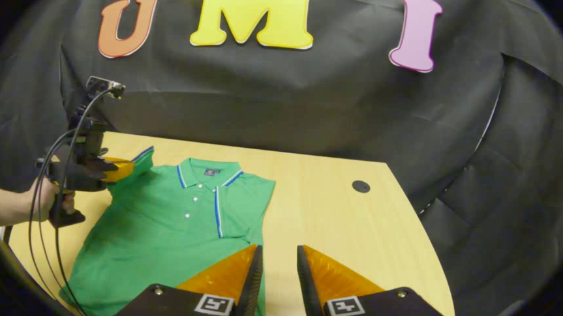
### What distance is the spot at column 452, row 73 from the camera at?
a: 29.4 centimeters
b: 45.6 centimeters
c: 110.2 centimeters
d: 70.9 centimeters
b

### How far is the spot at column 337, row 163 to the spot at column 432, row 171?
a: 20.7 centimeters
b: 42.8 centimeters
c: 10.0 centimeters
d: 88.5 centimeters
b

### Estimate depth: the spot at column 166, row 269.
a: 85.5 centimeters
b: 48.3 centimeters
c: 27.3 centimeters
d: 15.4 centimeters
c

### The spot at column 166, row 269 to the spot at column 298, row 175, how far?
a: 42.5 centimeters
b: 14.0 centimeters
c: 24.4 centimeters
a

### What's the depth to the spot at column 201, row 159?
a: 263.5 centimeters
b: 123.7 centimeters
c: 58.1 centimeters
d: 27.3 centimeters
c

